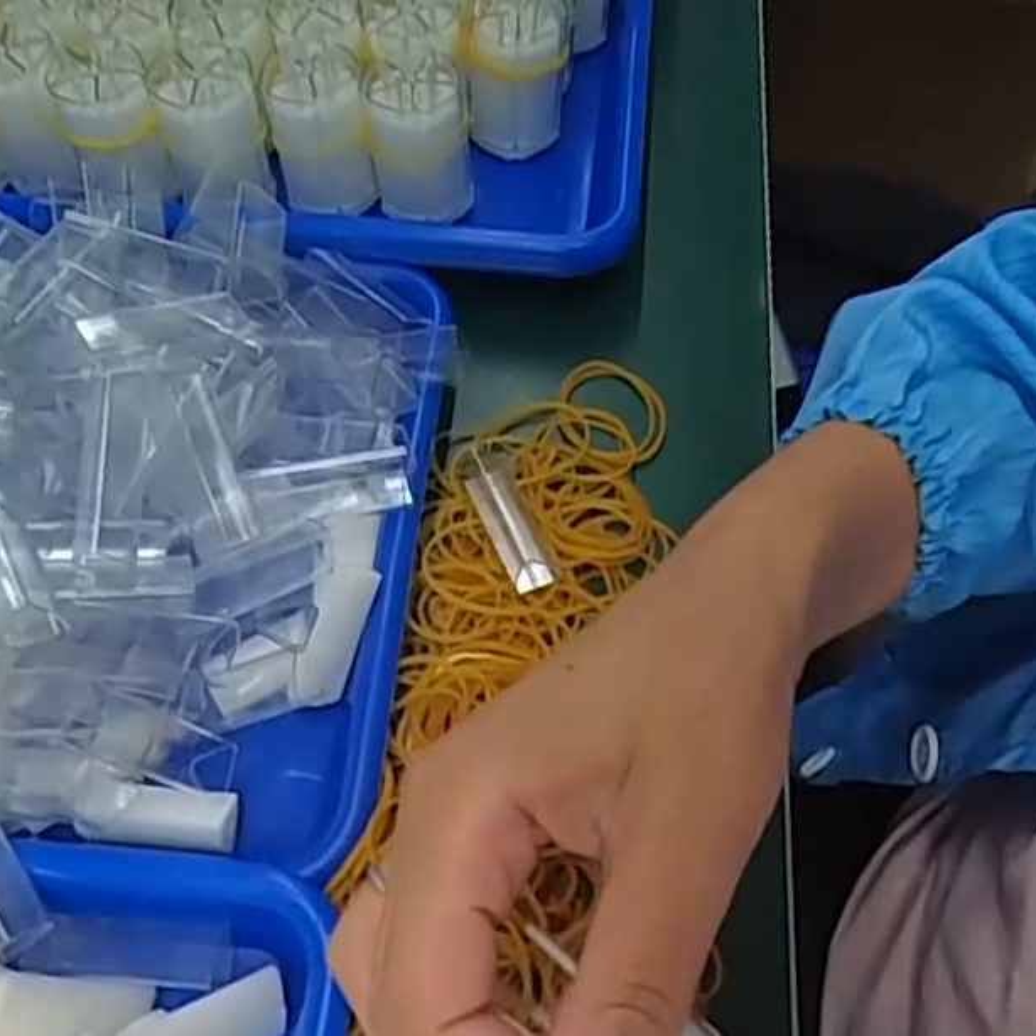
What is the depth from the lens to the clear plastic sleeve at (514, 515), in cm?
37.8
